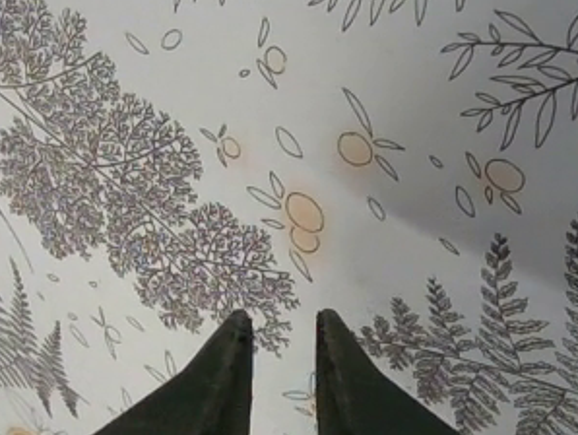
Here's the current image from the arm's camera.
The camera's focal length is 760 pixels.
Query: What distance is the point at x=414, y=282 from the camera at?
Result: The depth is 0.176 meters.
Query: Estimate the distance from the camera to the point at x=10, y=422.
Result: Roughly 0.340 meters.
Query: distance camera the point at x=284, y=294
Result: Somewhere near 0.202 meters.
Query: What depth does the camera see the floral cloth at x=284, y=323 at?
Result: Approximately 0.207 meters.
